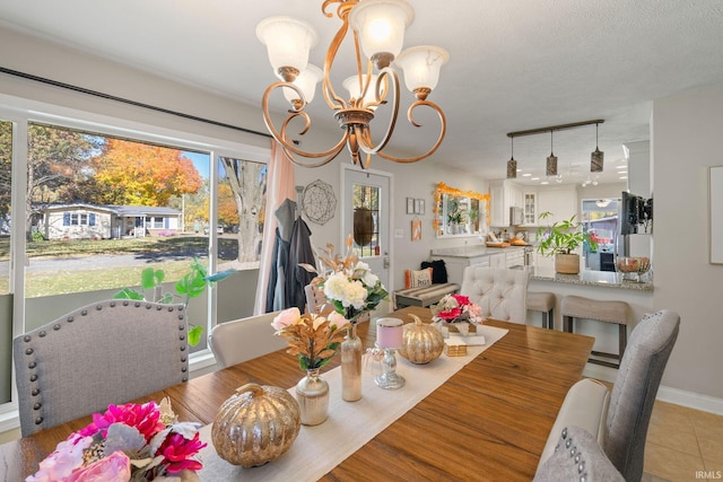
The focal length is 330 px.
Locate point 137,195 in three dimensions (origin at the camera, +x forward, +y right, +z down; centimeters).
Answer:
(232, -160, -32)

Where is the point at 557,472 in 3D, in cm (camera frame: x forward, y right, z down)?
(51, 31, 37)

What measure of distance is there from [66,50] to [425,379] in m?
2.60

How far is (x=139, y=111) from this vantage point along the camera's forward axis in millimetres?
2135

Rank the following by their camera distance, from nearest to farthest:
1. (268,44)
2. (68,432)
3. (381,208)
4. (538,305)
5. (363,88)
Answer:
(68,432), (268,44), (363,88), (538,305), (381,208)

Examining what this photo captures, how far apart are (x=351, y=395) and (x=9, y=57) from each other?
7.91ft

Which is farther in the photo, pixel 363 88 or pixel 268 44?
pixel 363 88

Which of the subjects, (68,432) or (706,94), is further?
(706,94)

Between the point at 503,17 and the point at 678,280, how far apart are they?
2.43 m

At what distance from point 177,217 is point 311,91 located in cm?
164

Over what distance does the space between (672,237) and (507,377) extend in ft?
7.50

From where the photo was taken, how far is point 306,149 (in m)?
3.15

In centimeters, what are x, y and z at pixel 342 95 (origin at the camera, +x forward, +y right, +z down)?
(253, -14, -113)

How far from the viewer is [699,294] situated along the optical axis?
2.45 meters

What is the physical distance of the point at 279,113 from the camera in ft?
9.75

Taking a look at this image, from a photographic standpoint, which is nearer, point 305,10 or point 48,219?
point 305,10

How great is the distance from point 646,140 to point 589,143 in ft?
1.74

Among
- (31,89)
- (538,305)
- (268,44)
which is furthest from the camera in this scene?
(538,305)

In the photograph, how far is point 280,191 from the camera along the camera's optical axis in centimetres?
285

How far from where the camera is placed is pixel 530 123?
10.5 ft

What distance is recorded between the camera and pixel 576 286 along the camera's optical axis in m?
2.88

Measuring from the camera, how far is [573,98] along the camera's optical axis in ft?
8.50

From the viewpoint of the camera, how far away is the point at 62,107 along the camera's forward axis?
6.06 feet
